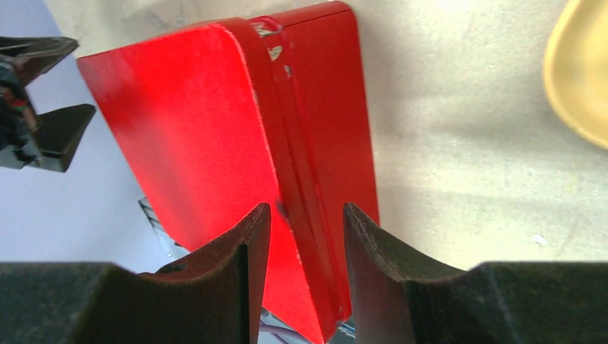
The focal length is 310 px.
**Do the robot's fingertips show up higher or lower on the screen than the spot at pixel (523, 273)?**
higher

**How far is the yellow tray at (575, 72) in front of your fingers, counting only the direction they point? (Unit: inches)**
0.8 inches

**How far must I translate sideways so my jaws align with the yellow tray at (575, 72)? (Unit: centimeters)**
9.9 centimeters to the right

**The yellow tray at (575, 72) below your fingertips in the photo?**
no

